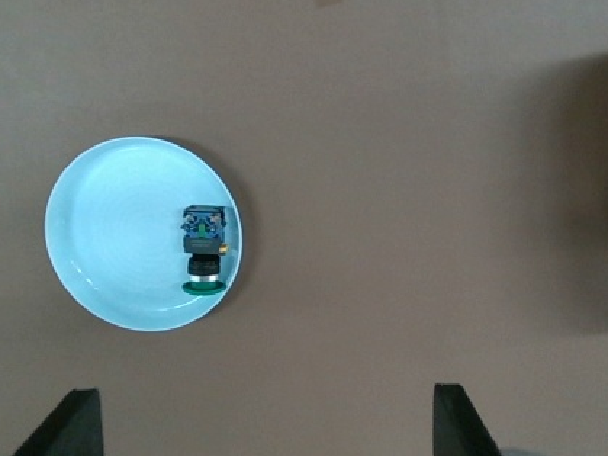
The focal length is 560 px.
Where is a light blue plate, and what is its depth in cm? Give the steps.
Location: (116, 205)
Edge pixels: (45, 233), (240, 233)
Size in the image = 240 - 45 = 195 px
Real size: about 18.1 cm
Depth = focal length * real size / size in the image = 560 * 18.1 / 195 = 52.0 cm
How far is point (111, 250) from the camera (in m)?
0.534
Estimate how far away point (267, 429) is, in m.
0.563
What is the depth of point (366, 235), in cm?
52.1
